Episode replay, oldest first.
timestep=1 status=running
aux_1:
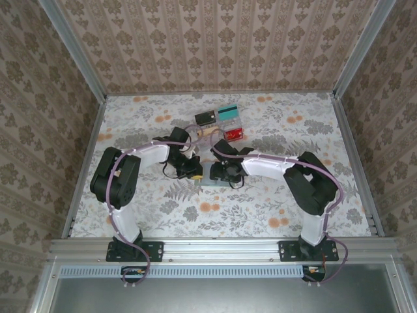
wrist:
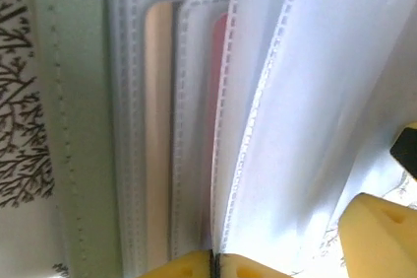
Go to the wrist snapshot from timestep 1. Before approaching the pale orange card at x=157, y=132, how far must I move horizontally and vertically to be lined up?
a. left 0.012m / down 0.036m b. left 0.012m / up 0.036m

b

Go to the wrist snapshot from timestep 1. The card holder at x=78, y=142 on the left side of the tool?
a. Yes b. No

a

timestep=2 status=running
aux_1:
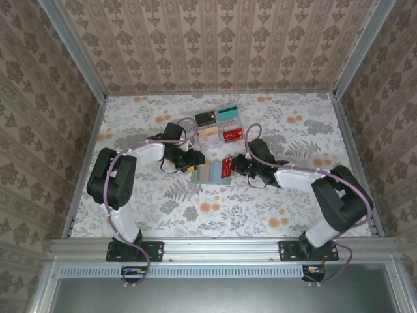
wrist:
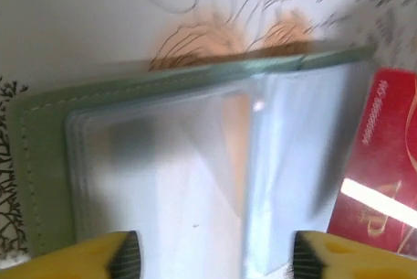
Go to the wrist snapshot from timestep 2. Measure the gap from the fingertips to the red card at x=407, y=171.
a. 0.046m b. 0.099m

b

